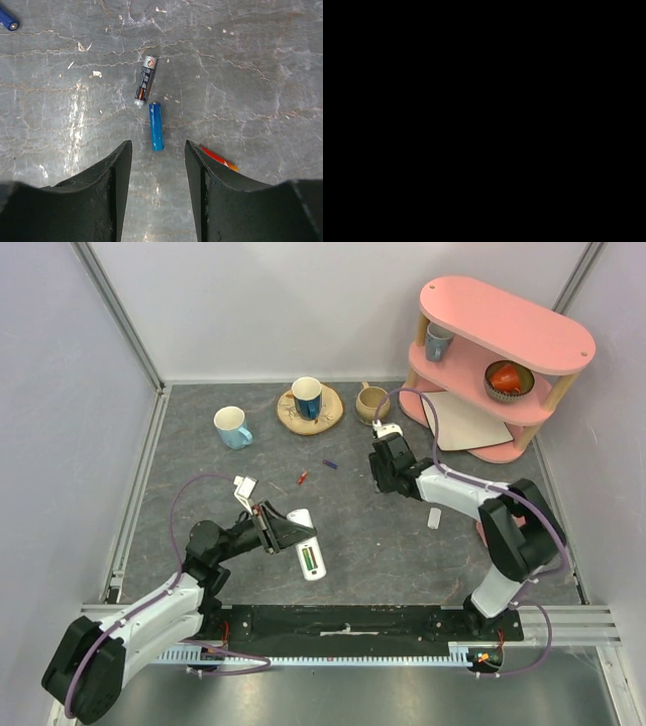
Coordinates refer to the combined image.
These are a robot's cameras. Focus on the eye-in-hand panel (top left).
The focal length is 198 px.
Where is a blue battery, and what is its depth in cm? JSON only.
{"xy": [157, 126], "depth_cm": 17.4}
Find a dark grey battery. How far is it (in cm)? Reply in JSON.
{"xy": [145, 81], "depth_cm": 16.6}
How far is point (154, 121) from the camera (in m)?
0.173
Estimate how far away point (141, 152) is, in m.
0.187
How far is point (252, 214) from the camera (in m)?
0.050
